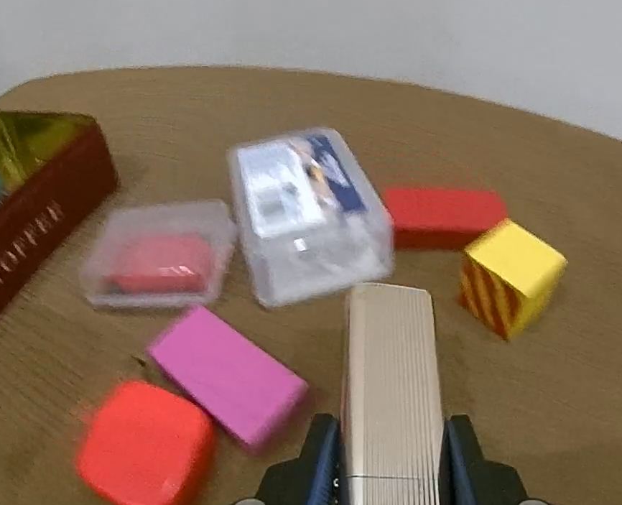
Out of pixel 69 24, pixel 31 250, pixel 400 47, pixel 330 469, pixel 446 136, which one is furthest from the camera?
pixel 69 24

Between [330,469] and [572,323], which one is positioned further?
[572,323]

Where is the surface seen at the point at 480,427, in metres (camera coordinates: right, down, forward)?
(0.055, 0.058, 0.131)

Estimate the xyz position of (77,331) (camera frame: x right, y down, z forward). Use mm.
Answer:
(-110, 33, 183)

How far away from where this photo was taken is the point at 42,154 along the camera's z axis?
231mm

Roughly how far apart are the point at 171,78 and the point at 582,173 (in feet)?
1.227

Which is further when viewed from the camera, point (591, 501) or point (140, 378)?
point (140, 378)

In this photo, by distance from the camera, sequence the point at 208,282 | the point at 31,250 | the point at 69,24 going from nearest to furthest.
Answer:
the point at 208,282, the point at 31,250, the point at 69,24

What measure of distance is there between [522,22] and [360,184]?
8.64 inches

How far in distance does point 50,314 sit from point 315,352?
0.451 ft

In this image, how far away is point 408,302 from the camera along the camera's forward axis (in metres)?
0.132

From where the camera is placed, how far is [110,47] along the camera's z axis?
479mm

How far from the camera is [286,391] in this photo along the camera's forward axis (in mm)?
136

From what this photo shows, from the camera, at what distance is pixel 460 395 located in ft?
0.463

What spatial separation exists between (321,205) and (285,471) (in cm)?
10.7

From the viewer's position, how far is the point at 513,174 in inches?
9.15

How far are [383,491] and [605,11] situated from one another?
0.335 m

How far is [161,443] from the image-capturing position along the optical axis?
124 mm

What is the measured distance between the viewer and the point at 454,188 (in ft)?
0.743

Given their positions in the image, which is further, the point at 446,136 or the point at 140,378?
the point at 446,136

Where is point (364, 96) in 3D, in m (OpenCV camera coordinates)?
(0.037, -0.119, 0.320)

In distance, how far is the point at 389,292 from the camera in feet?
0.442

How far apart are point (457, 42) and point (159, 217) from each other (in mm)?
260
